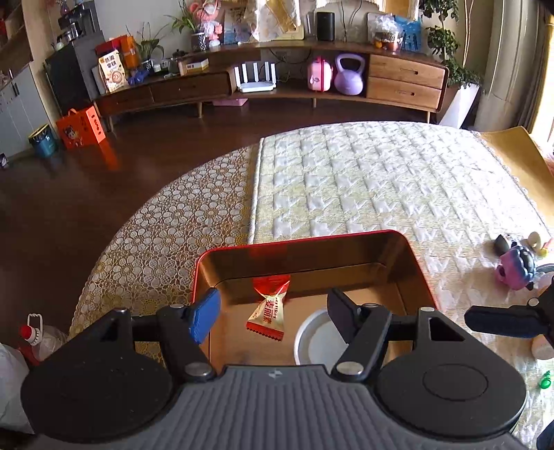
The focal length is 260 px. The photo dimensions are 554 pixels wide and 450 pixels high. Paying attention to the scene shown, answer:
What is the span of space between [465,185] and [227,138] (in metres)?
1.303

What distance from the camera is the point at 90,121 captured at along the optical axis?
4.816 feet

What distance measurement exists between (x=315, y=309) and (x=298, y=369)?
0.592 ft

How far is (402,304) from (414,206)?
158mm

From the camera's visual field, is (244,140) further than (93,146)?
No

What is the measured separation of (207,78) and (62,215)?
3.950 feet

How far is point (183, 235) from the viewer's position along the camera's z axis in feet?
1.023

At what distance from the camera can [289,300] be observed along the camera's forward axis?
0.241 m

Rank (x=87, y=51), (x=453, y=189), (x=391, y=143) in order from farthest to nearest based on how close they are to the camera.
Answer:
(x=87, y=51), (x=391, y=143), (x=453, y=189)

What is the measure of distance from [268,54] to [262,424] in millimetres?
1859

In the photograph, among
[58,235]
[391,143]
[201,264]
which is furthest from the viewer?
[58,235]

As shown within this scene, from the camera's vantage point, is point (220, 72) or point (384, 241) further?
point (220, 72)

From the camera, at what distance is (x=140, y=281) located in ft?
0.884

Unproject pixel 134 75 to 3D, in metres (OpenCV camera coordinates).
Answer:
(-1.027, -1.142, 1.458)

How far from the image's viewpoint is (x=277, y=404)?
49mm

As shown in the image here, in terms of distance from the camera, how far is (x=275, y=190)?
34.6 cm

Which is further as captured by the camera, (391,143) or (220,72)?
(220,72)

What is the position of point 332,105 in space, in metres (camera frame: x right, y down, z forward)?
(0.392, -0.849, 1.588)

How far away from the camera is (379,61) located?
1156mm

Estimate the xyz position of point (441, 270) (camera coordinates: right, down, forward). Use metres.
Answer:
(0.188, 0.044, 0.247)

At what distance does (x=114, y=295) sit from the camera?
25.8 cm

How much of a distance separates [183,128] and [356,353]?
5.806 ft

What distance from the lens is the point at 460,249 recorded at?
26.2cm
